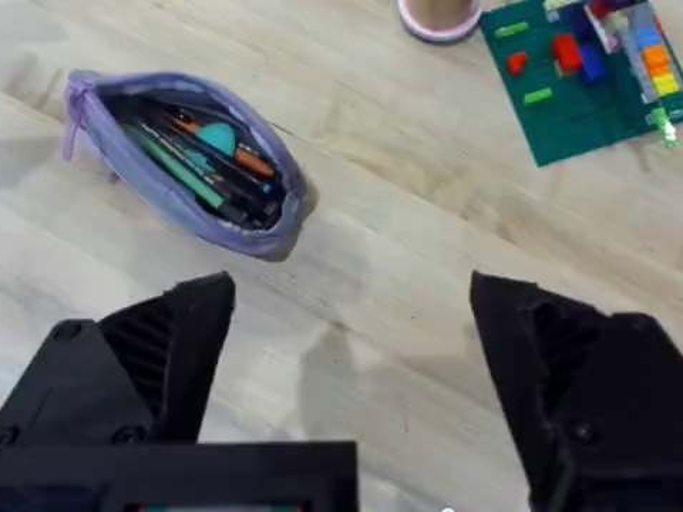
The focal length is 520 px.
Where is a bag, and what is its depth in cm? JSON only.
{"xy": [174, 87], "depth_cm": 38.2}
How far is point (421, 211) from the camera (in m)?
0.462
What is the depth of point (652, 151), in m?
0.469
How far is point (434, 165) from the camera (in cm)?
47.0
